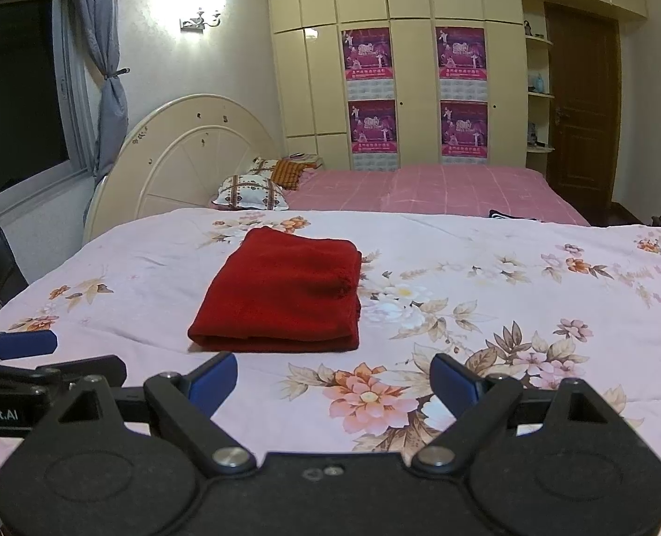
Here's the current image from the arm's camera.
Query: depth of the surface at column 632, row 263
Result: ~18.3 in.
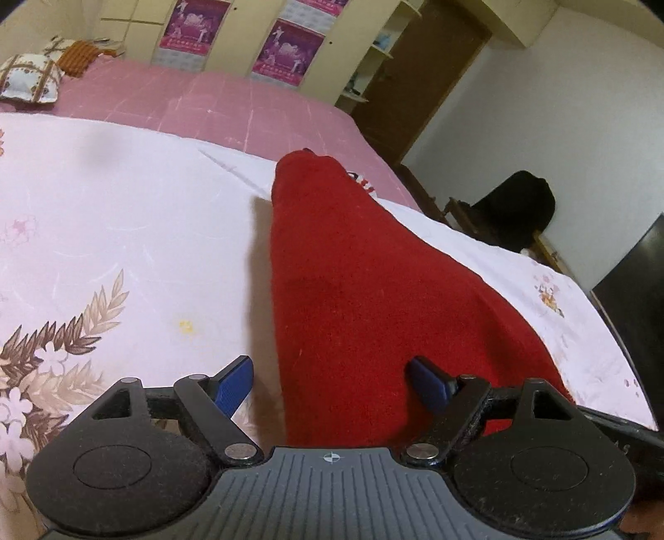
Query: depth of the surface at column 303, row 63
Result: ~71.3 in.
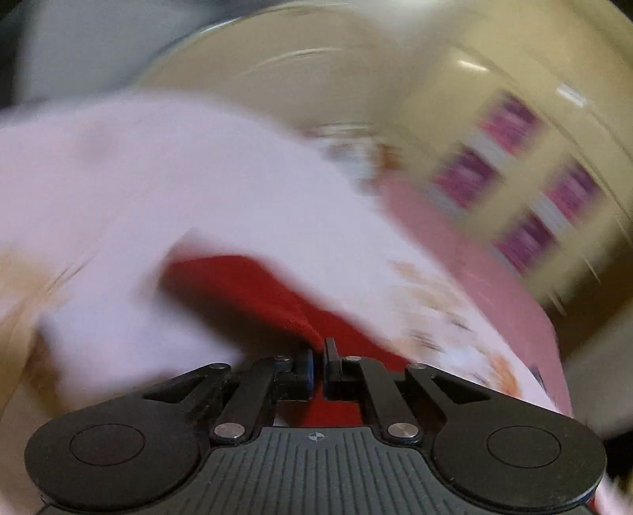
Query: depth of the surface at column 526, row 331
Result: ~43.3 in.
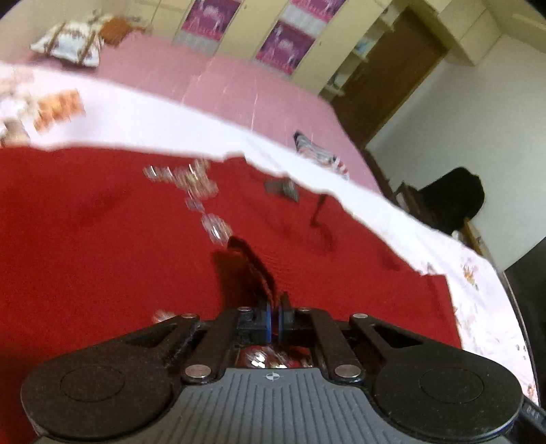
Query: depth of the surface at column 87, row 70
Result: ~27.5 in.
